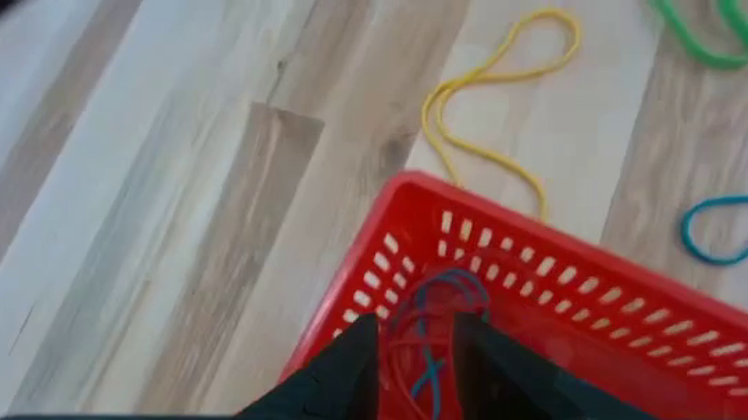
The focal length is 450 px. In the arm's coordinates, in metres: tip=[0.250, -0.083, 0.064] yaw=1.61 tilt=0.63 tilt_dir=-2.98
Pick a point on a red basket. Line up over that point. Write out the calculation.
Red basket: pixel (688, 359)
Going straight down, the gripper lands at: (421, 352)
Offset right in the picture ≈ 0.091 m
Offset up in the picture ≈ -0.006 m
Picture right, in the arm's axes = (cos(yaw), sin(yaw)) = (cos(1.61), sin(1.61)) = (-0.039, 0.999)
Picture up, in the arm's axes = (-sin(yaw), cos(yaw)) = (-0.999, -0.039)
Move = offset right * picture right + offset up * picture up = 0.091 * (-0.039, 0.999) + (-0.006) * (-0.999, -0.039) = (0.002, 0.091) m
New position = tip + move = (0.250, -0.083) + (0.002, 0.091) = (0.252, 0.008) m
Length of the move = sqrt(0.002^2 + 0.091^2) = 0.091 m
Already lined up (within 0.02 m)? 0.091 >= 0.02, so no
